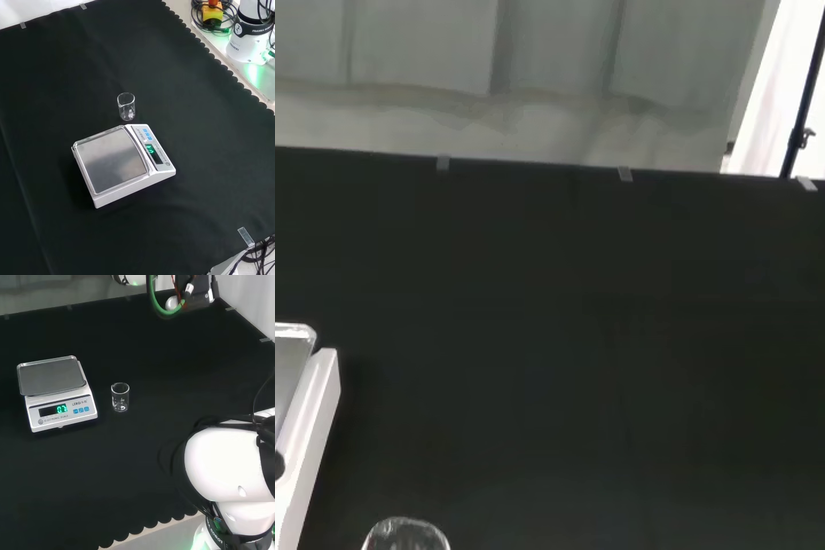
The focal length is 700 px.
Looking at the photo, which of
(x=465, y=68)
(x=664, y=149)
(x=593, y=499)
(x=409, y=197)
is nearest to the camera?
(x=593, y=499)

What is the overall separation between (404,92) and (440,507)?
2.274ft

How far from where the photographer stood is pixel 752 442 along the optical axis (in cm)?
61.7

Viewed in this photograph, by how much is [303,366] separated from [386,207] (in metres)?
0.378

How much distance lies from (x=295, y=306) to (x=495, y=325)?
0.200 meters

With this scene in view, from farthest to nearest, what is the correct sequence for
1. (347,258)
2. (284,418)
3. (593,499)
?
(347,258), (593,499), (284,418)

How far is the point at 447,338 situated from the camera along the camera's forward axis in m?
0.681

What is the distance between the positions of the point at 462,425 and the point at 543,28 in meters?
0.638

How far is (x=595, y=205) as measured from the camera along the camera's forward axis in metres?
0.938

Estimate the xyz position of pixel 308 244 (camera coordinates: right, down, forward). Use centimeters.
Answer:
(-27.3, -3.4, 78.7)

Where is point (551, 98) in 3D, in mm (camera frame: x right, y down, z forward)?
(2, -271, 1074)

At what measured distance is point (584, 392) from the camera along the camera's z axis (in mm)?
643

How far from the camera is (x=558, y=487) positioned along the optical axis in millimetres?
553

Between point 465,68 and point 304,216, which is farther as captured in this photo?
point 465,68

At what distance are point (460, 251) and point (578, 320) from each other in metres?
0.173

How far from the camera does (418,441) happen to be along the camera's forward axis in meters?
0.573

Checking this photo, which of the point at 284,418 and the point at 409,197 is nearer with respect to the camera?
the point at 284,418

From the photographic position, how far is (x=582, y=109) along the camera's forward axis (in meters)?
1.090

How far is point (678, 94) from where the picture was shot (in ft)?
3.602

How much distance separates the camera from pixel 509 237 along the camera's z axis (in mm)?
847

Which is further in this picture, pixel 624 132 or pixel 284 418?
pixel 624 132

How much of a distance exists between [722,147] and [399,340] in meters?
0.706

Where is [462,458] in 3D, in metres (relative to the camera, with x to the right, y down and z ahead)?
(-0.071, 0.149, 0.563)
